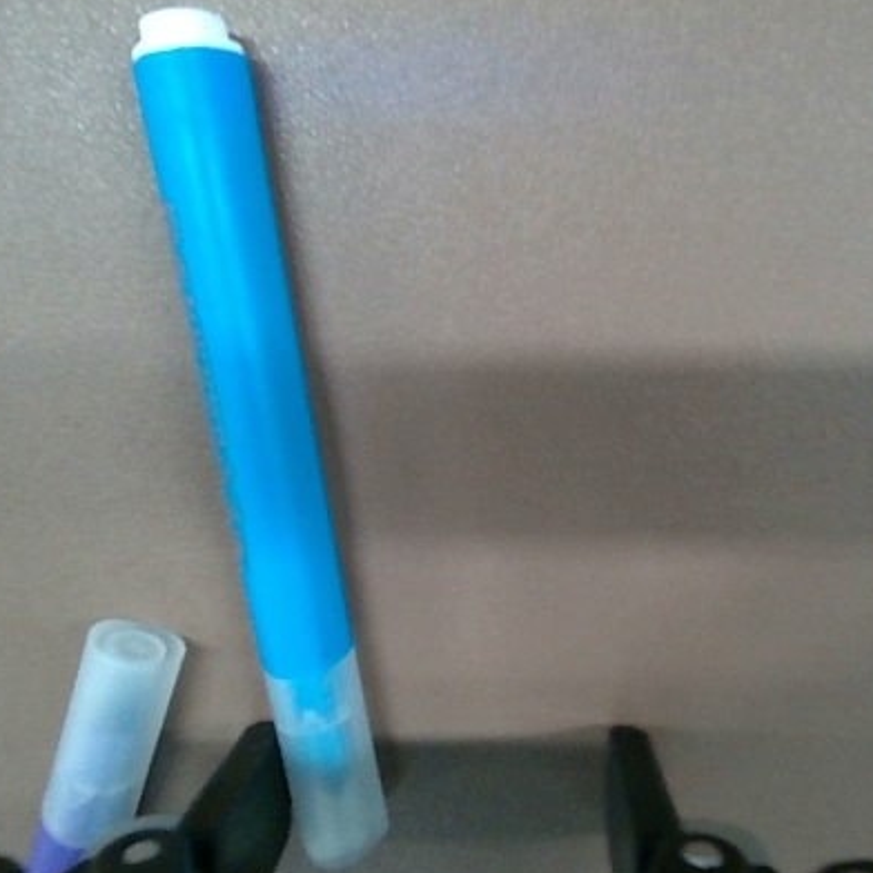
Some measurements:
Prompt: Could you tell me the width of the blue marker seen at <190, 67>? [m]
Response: 0.014 meters.

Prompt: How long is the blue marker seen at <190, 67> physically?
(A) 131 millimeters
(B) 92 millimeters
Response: A

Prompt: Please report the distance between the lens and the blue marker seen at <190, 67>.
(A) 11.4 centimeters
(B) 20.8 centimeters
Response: A

